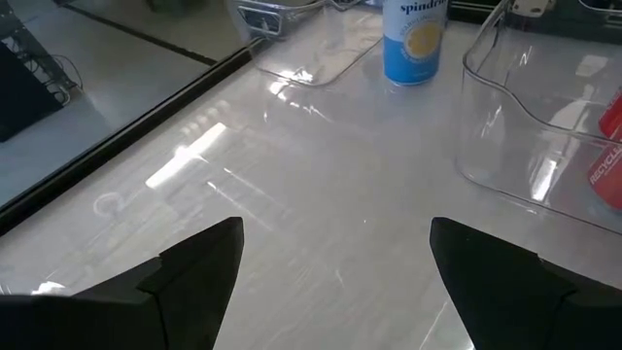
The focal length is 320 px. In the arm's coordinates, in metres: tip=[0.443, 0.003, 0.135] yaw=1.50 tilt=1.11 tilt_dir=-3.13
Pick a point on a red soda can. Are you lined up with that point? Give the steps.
Red soda can: pixel (607, 125)
Where the gripper would land if lowered straight down: (362, 346)
Offset right in the image: about 0.230 m
Offset up in the image: about 0.158 m
Image right, in the arm's axes = (cos(yaw), sin(yaw)) = (cos(1.50), sin(1.50)) = (0.071, 0.997)
Image up, in the arm's axes = (-sin(yaw), cos(yaw)) = (-0.997, 0.071)
Move = offset right * image right + offset up * image up = 0.230 * (0.071, 0.997) + 0.158 * (-0.997, 0.071) = (-0.141, 0.241) m
Target = tip + move = (0.443, 0.003) + (-0.141, 0.241) = (0.302, 0.244) m
Length of the move = sqrt((-0.141)^2 + 0.241^2) = 0.279 m
Lined up (within 0.02 m)? 0.279 >= 0.02, so no
